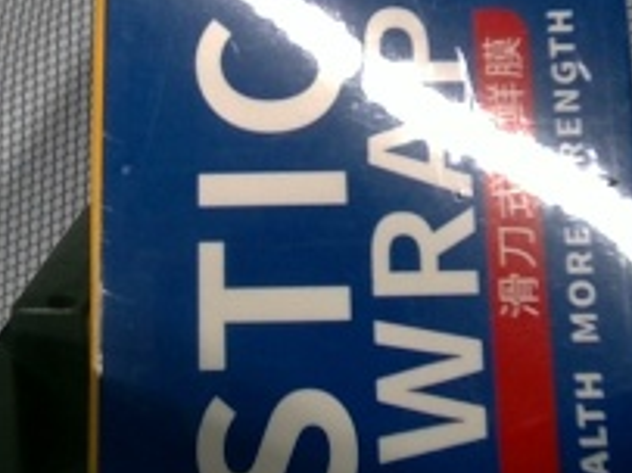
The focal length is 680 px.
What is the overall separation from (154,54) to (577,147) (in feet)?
0.150

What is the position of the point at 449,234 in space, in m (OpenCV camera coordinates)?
(0.014, 0.000, 0.070)

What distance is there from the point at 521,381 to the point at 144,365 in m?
0.038

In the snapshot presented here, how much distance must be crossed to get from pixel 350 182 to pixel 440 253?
12mm

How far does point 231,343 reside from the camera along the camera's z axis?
6.9 cm

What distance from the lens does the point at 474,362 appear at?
69 millimetres

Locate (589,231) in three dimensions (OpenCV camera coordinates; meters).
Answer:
(0.028, -0.001, 0.071)

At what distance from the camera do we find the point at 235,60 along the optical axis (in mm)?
71

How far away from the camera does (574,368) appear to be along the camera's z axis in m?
0.070

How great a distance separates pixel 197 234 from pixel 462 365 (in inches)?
1.17

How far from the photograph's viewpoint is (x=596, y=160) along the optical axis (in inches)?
2.80

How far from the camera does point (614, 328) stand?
70mm

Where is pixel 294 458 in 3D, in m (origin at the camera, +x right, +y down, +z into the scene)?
(-0.002, 0.022, 0.068)

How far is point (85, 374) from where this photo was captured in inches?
2.95

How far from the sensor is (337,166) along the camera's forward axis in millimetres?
70

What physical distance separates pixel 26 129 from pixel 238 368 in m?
0.174

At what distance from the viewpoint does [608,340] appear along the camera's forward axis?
0.070 m

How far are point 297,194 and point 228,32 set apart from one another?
0.019 m
